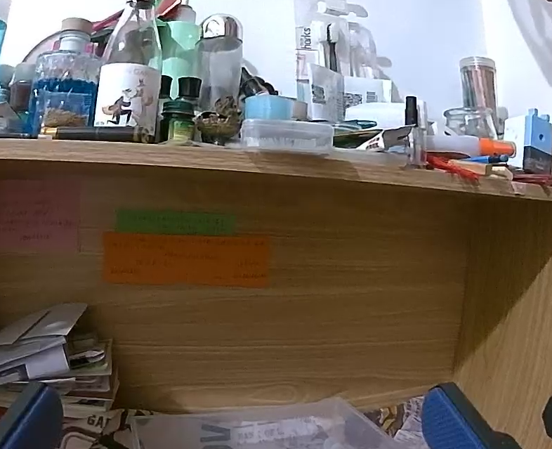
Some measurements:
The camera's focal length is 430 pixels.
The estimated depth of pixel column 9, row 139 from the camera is 25.1 cm.
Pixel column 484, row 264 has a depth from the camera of 58.2 cm.
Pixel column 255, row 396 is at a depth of 54.1 cm.
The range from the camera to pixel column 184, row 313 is 50.8 cm.
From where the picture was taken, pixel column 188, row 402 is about 51.6 cm away.
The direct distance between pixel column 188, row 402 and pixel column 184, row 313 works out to 12.2 cm.
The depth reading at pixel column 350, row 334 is 57.2 cm.
